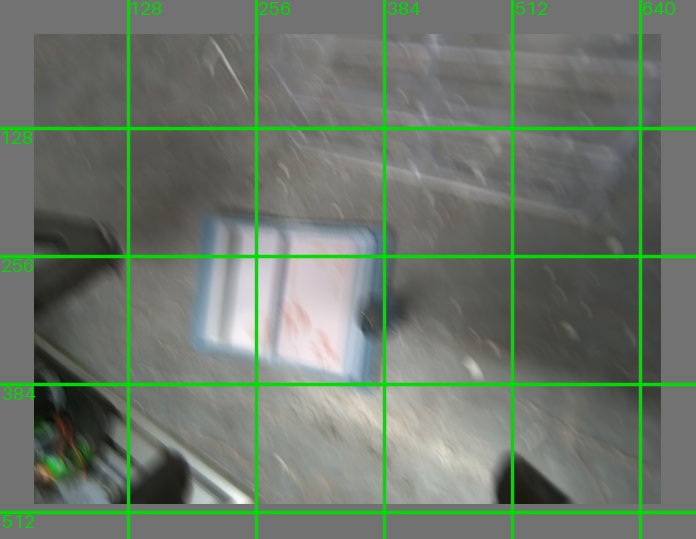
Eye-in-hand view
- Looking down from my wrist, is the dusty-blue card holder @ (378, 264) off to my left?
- No.
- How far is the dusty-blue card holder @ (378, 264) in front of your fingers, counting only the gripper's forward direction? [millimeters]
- 139 mm.
